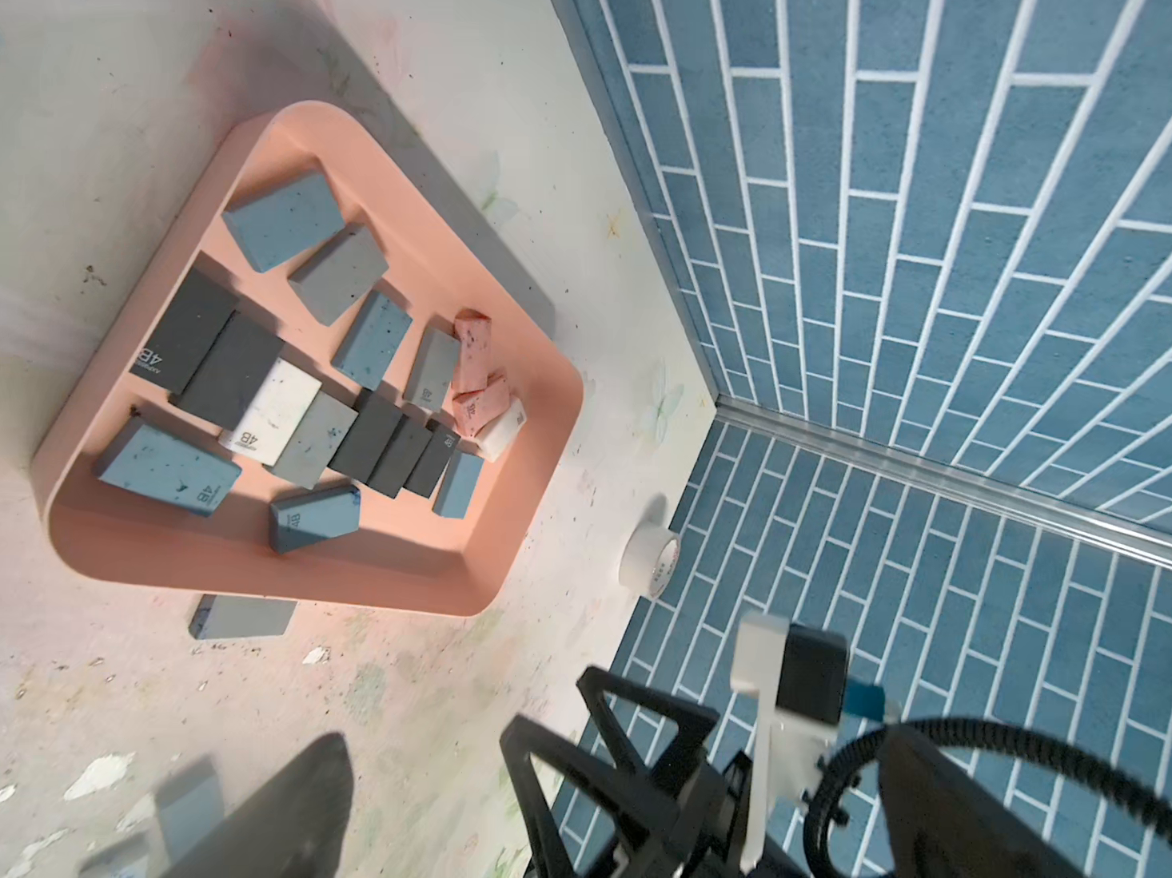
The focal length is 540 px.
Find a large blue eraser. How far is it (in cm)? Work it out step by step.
Pixel: (293, 216)
Endpoints: (238, 244), (334, 198)
Size in the image = sqrt((334 - 238)^2 + (244 - 198)^2) = 106 px
Real size ≈ 4.5 cm
Distance from the camera = focal length * real size / size in the image = 540 * 4.5 / 106 = 22.9 cm
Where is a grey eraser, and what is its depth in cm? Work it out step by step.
Pixel: (336, 276)
Endpoints: (304, 305), (376, 242)
Size in the image = sqrt((376 - 304)^2 + (305 - 242)^2) = 96 px
Real size ≈ 4.5 cm
Distance from the camera = focal length * real size / size in the image = 540 * 4.5 / 96 = 25.3 cm
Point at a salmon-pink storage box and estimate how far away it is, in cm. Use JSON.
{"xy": [427, 563], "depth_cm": 38.9}
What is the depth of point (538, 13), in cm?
33.1
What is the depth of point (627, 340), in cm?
54.8
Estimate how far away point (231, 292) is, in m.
0.223
